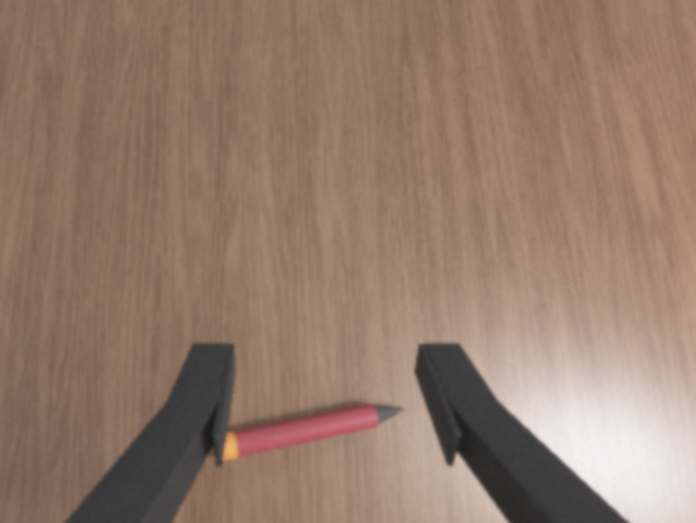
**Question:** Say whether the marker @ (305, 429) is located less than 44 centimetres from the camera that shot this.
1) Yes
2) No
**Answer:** 1

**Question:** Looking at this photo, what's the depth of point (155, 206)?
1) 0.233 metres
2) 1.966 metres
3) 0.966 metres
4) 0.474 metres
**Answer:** 1

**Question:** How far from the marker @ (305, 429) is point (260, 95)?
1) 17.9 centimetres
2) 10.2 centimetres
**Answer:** 1

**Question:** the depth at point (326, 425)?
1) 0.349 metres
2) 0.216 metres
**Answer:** 2

